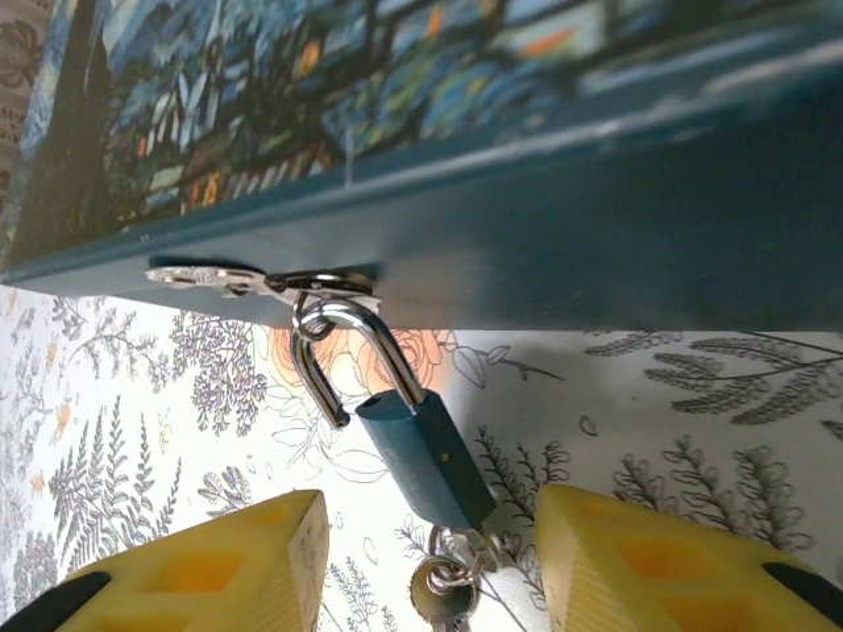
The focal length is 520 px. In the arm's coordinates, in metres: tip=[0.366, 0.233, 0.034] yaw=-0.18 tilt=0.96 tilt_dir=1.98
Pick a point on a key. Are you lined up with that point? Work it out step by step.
Key: at (445, 608)
Where the gripper would land if lowered vertically: (437, 511)
Offset right in the image ≈ -0.011 m
Offset up in the image ≈ -0.020 m
Image right, in the arm's axes = (cos(yaw), sin(yaw)) = (cos(-0.18), sin(-0.18)) = (0.984, -0.179)
Image up, in the arm's axes = (-sin(yaw), cos(yaw)) = (0.179, 0.984)
Move = offset right × image right + offset up × image up = -0.011 × (0.984, -0.179) + (-0.020) × (0.179, 0.984) = (-0.014, -0.018) m
Goal = tip + move = (0.366, 0.233) + (-0.014, -0.018) = (0.352, 0.215) m
Distance to move = √((-0.014)² + (-0.018)²) = 0.023 m
Lined up (within 0.02 m)? 0.023 ≥ 0.02, so no
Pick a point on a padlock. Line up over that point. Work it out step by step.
Padlock: at (411, 428)
Where the gripper would land if lowered vertically: (437, 511)
Offset right in the image ≈ 0.003 m
Offset up in the image ≈ 0.014 m
Image right, in the arm's axes = (cos(yaw), sin(yaw)) = (cos(-0.18), sin(-0.18)) = (0.984, -0.179)
Image up, in the arm's axes = (-sin(yaw), cos(yaw)) = (0.179, 0.984)
Move = offset right × image right + offset up × image up = 0.003 × (0.984, -0.179) + 0.014 × (0.179, 0.984) = (0.005, 0.013) m
Goal = tip + move = (0.366, 0.233) + (0.005, 0.013) = (0.371, 0.246) m
Distance to move = √(0.005² + 0.013²) = 0.014 m
Lined up before moving (within 0.02 m)? 0.014 < 0.02, so yes
